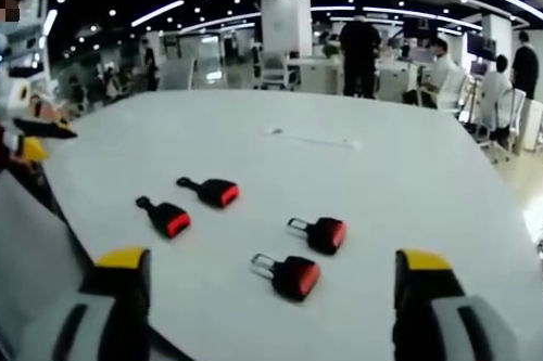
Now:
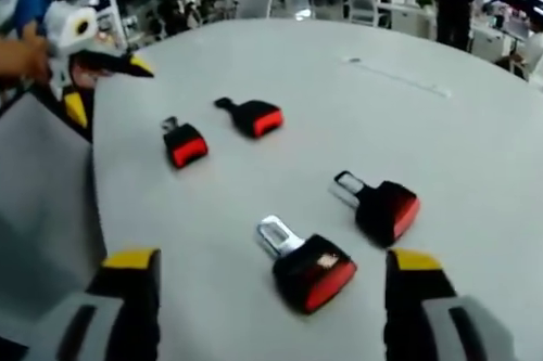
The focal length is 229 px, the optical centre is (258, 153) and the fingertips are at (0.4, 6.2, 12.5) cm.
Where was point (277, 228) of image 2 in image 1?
[261, 260]
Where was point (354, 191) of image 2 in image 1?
[302, 228]
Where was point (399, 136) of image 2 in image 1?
[322, 187]
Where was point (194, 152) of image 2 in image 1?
[181, 223]
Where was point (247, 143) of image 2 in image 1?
[216, 211]
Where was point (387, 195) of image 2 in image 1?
[323, 226]
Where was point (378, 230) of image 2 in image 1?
[325, 247]
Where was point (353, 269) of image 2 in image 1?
[319, 269]
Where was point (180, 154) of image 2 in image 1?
[172, 226]
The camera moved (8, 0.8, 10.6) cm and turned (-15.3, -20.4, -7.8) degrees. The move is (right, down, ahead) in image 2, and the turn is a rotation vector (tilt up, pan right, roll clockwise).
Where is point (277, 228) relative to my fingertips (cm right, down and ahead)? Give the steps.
Match in image 1: (261, 260)
Lens distortion: small
With the camera's turn undone = (261, 260) rotated by (15.3, 20.4, 7.8) degrees = (332, 201)
Shift in x = 332 - 277 = 55 px
Pixels from centre = 332 - 258 = 74 px
Depth = (focal length * move right - pixels from centre * move ahead) / shift = (229 * 8 - 74 * 10.6) / 55 = (1832 - 784.4) / 55 = 1047.6 / 55 = 19.0 cm
Right of the camera: about 1.7 cm
Down from the camera: about 6.5 cm
Offset = (right, down, depth) - fingertips = (1.7, 6.5, 19.0) - (0.4, 6.2, 12.5) = (1.3, 0.3, 6.5) cm
Is that point where the fingertips would close? no
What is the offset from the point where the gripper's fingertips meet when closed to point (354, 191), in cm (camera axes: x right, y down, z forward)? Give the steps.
Match in image 1: (302, 228)
Lens distortion: too large to triangulate
Depth by eye: about 20.8 cm
Right of the camera: about 9.4 cm
Down from the camera: about 3.7 cm
Offset = (right, down, depth) - fingertips = (9.4, 3.7, 20.8) - (0.4, 6.2, 12.5) = (9.0, -2.5, 8.3) cm
Is that point where the fingertips would close? no
